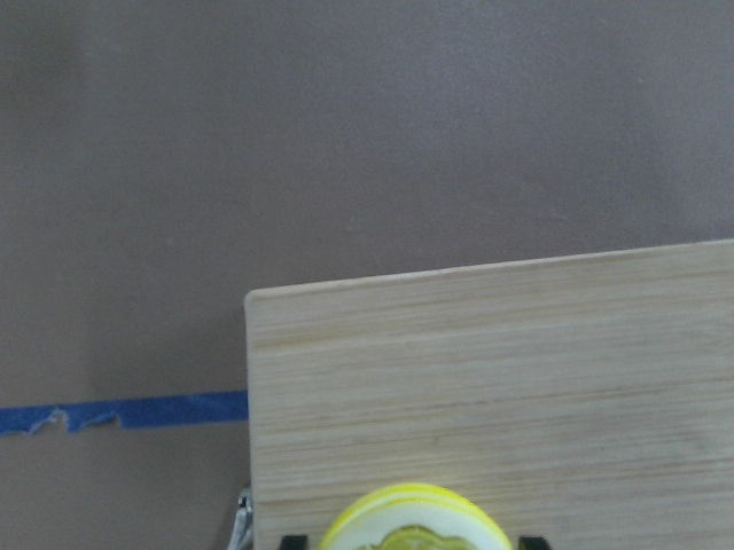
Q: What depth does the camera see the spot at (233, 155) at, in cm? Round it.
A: Roughly 20 centimetres.
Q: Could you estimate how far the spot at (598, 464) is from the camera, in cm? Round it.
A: That's 16 centimetres.
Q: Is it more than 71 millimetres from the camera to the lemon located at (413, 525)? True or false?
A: True
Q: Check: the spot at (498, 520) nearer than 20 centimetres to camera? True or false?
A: True
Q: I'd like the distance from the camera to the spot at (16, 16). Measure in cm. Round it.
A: Close to 22 centimetres.
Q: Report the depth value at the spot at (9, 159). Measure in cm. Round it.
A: I'd estimate 21 centimetres.
